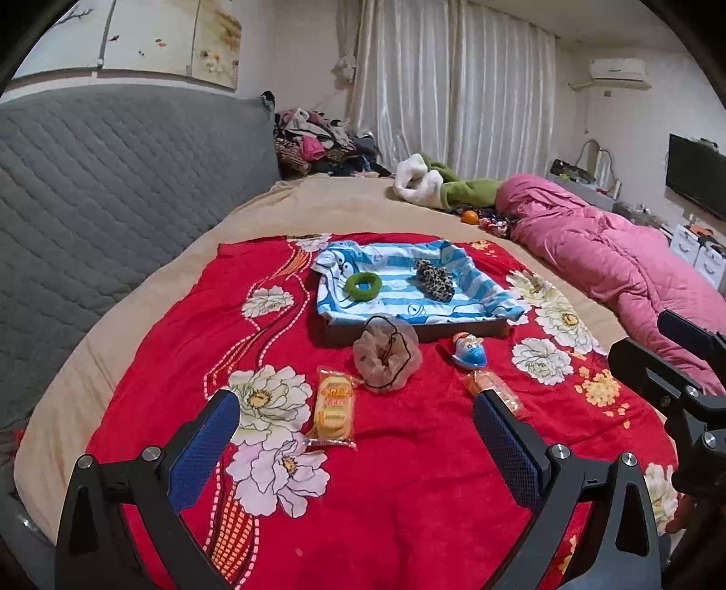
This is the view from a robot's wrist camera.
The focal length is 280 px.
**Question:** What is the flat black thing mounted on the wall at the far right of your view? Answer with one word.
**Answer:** Television

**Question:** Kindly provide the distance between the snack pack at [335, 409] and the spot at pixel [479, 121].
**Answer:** 302.4 cm

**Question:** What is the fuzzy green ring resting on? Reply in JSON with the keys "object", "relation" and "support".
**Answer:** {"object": "fuzzy green ring", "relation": "on", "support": "blue and white striped cloth"}

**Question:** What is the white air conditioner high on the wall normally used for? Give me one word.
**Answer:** Cooling

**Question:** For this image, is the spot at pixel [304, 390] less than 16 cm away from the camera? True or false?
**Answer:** False

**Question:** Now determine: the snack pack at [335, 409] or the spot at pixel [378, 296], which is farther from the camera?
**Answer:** The spot at pixel [378, 296]

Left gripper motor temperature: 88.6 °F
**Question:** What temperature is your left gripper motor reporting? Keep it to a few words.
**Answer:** 88.6 °F

